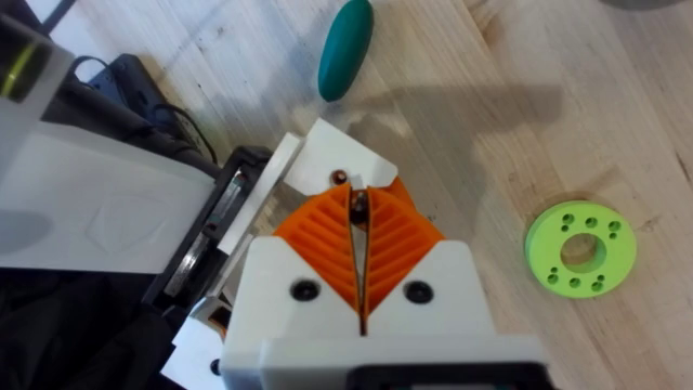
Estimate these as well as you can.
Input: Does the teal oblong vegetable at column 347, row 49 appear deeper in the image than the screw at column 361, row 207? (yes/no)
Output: Yes
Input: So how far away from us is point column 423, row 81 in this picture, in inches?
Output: 14.2 in
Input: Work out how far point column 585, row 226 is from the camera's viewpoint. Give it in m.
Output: 0.345 m
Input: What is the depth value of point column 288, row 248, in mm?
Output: 133 mm
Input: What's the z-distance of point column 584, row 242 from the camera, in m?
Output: 0.367 m
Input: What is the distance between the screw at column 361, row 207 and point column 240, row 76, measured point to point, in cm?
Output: 26.9 cm
